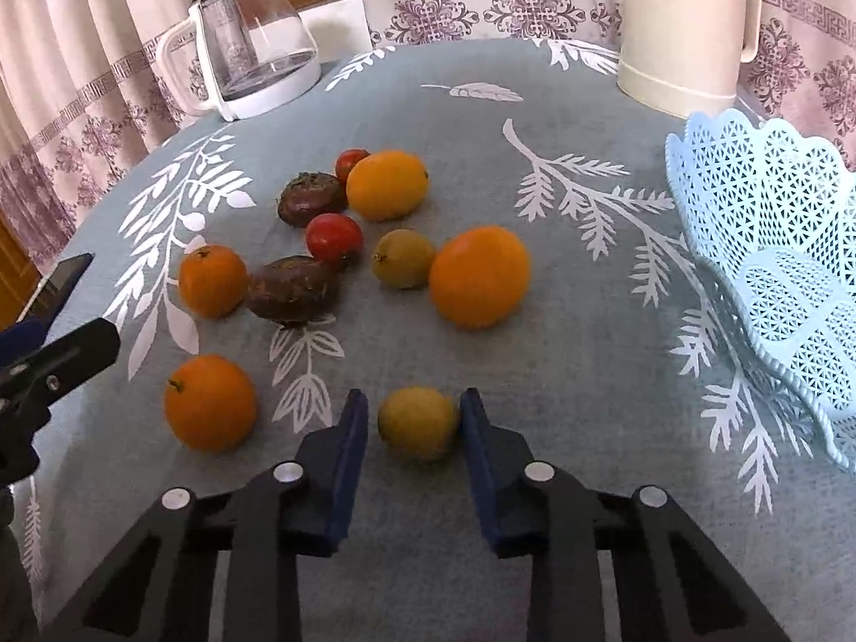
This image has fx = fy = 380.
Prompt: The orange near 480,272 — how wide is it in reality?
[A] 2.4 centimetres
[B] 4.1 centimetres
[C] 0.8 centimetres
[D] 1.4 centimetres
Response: [B] 4.1 centimetres

